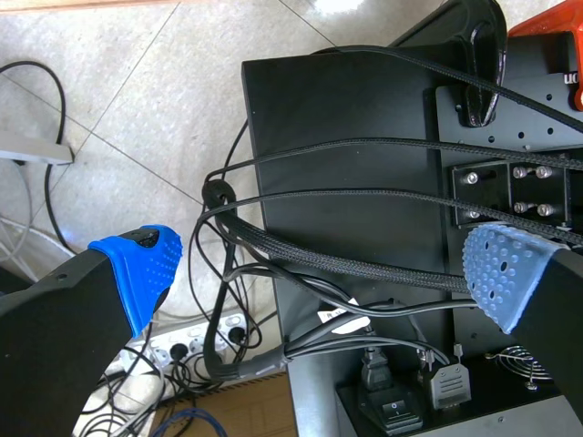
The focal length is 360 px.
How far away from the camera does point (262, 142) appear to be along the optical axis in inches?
11.39

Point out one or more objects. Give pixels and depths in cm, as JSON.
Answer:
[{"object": "black stand", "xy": [346, 118], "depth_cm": 29.7}]

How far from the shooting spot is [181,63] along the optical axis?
0.854 m

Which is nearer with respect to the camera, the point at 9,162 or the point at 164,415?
the point at 9,162

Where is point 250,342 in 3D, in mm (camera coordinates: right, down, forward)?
(-117, 317, 966)

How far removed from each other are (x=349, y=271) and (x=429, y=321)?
0.356ft

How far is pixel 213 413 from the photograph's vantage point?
2.906 ft

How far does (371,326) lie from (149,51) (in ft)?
2.748

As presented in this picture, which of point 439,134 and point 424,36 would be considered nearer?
point 439,134

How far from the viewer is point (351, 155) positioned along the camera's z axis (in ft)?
0.985

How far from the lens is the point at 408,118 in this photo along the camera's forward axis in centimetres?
30.5

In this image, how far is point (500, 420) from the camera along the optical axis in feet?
0.909

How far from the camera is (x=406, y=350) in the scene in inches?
12.72

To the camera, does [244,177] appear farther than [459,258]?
Yes

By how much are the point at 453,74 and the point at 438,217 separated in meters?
0.120

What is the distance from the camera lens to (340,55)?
29.0 cm

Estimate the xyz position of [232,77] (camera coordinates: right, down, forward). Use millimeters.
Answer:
(-151, -364, 877)

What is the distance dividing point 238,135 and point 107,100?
31.6cm
